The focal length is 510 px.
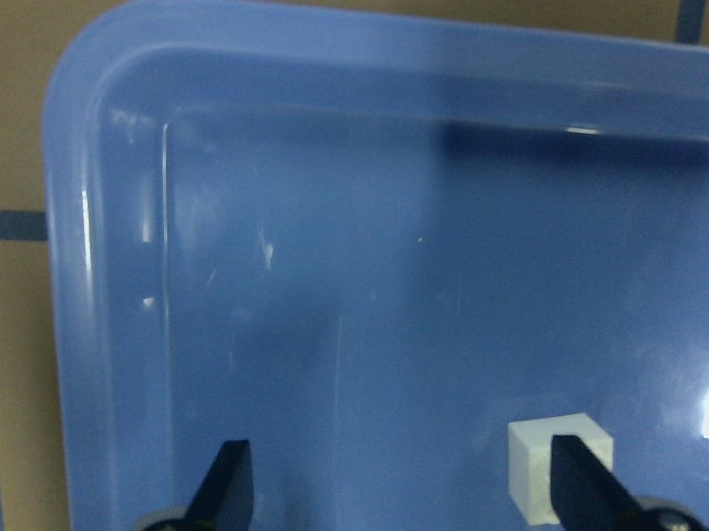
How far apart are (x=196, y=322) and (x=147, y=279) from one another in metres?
0.024

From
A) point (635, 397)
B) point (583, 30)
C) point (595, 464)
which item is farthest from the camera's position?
point (635, 397)

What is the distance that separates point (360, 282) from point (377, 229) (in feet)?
0.065

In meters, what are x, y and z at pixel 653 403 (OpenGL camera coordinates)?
(0.119, -0.055, -0.206)

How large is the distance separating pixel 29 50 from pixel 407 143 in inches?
4.75

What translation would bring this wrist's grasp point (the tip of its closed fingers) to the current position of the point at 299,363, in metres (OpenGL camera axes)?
(-0.033, 0.023, -0.025)

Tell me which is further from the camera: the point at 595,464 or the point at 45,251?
the point at 45,251

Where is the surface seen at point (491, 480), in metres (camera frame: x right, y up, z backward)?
(0.053, -0.085, -0.205)

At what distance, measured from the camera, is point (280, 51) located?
0.444 feet

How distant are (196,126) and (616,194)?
0.149 m

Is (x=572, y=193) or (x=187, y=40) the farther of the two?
(x=572, y=193)

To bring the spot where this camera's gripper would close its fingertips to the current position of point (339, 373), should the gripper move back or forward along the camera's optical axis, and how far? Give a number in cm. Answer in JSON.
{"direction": "forward", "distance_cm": 2.7}

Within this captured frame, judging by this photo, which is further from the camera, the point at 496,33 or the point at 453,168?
the point at 453,168

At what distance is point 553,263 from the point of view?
18.9 centimetres

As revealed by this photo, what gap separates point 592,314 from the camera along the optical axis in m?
0.195

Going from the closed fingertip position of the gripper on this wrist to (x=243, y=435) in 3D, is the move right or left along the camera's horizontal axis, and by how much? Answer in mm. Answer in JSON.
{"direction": "left", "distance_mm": 54}

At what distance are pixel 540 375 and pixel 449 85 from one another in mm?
114

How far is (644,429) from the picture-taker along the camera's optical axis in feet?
0.683

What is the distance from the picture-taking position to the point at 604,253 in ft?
0.627

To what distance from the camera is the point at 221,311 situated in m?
0.178

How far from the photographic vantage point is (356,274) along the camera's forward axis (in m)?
0.181

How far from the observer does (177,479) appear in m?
0.188

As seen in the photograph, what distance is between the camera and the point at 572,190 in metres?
0.184

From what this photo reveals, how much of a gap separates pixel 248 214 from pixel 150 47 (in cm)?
5.9

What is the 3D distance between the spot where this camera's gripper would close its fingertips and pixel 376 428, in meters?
0.034

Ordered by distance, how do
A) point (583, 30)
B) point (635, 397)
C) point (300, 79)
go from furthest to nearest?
point (635, 397) > point (583, 30) > point (300, 79)

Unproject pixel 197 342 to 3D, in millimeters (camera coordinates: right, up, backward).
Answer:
(-56, -26, -179)
